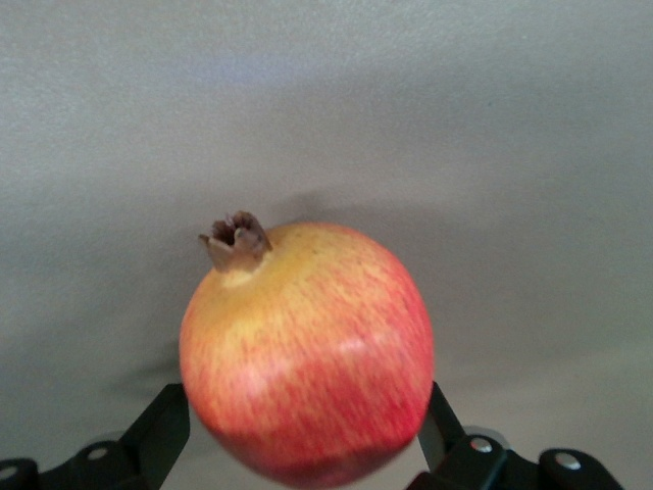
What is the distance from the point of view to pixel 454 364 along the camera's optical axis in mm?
184

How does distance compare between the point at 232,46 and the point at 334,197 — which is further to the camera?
the point at 334,197

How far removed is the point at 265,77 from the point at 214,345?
0.088 metres

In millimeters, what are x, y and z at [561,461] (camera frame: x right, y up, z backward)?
(57, -52, -95)

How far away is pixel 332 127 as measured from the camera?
5.44 inches

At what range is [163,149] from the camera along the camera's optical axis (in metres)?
0.132

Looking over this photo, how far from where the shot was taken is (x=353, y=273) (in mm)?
98

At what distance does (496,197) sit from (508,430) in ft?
0.419

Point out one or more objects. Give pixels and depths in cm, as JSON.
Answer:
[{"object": "round red-orange fruit", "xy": [306, 352], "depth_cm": 8.8}]

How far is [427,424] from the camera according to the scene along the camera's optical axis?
0.131 meters

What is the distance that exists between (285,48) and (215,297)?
0.274ft

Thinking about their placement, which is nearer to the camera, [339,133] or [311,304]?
[311,304]

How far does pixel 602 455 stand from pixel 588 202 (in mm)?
157

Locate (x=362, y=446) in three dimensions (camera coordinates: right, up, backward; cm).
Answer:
(0.8, -4.8, -9.5)

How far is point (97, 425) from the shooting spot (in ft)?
0.539

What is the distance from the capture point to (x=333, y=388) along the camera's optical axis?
0.089 m

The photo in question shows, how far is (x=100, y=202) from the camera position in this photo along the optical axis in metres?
0.135

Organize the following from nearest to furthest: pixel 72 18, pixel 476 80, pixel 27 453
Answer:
pixel 72 18
pixel 476 80
pixel 27 453
